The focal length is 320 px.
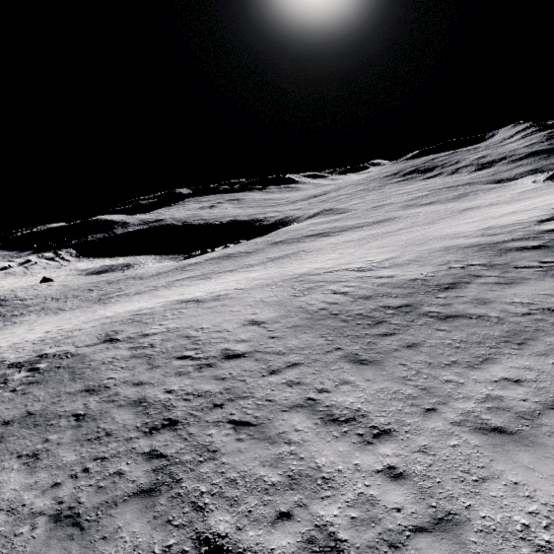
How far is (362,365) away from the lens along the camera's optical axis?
9.78m

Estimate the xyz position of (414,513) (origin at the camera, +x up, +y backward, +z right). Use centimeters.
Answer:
(-407, -520, 237)

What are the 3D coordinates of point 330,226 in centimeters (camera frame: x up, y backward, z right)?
(1022, -6427, 1109)

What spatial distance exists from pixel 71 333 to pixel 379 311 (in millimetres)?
19186

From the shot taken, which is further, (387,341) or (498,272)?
(498,272)

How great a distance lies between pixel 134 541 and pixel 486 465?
6.80 metres

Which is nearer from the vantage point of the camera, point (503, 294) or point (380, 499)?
point (380, 499)

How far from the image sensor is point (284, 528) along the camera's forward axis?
551 cm

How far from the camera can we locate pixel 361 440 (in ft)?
23.0

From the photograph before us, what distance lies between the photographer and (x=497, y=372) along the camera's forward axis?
810cm

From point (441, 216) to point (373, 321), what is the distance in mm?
38742

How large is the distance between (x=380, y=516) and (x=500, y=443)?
9.62 ft

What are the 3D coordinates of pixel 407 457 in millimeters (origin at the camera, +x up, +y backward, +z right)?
(-3740, -6277, 2701)

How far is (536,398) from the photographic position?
6917mm

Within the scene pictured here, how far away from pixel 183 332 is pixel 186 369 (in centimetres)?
408

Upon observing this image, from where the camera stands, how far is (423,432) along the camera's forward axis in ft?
22.3

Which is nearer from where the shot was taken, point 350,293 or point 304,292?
point 350,293

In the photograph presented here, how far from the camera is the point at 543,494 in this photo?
4959 millimetres

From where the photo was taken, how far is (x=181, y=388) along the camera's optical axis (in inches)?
421

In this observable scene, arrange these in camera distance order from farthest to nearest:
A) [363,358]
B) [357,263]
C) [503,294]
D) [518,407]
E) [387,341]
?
[357,263]
[503,294]
[387,341]
[363,358]
[518,407]

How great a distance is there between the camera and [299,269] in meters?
26.9

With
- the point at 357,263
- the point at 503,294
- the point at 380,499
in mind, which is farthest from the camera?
the point at 357,263

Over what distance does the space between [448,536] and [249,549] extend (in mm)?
3267
